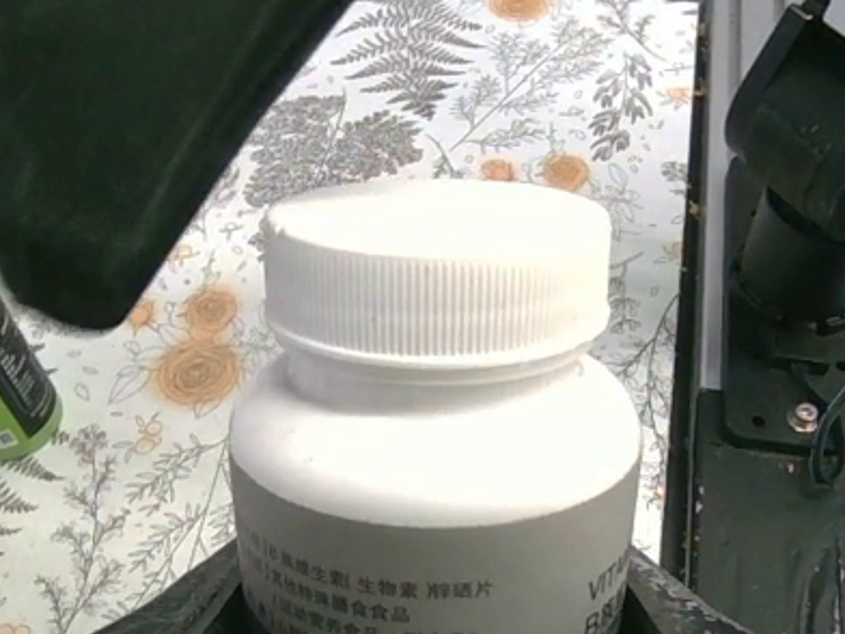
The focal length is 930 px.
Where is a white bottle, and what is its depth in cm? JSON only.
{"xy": [436, 542], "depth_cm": 9.3}
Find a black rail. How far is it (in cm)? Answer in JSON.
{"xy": [843, 566], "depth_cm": 39.6}
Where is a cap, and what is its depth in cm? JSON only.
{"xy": [436, 272], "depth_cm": 8.7}
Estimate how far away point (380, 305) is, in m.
0.09
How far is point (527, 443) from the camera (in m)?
0.10
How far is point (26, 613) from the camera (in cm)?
39.6
